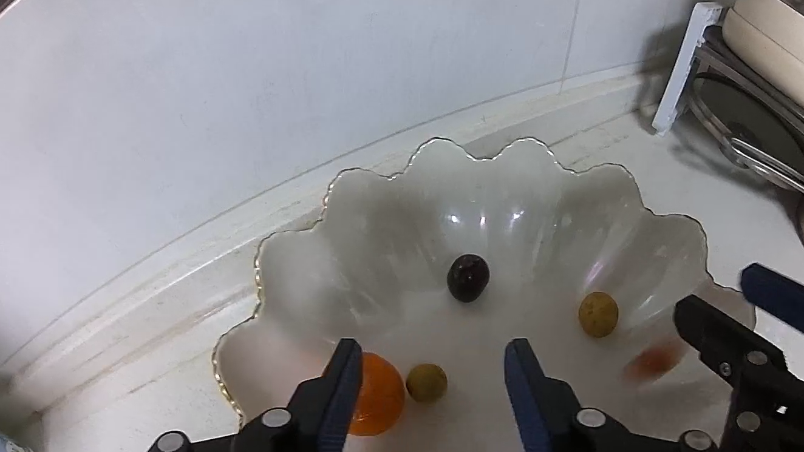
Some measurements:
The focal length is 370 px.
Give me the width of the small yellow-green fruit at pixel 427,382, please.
22mm.
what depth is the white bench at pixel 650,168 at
329mm.
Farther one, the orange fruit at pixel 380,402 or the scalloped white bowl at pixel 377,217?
The scalloped white bowl.
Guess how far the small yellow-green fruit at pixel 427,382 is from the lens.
186mm.
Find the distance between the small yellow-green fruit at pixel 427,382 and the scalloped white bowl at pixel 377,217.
102mm.
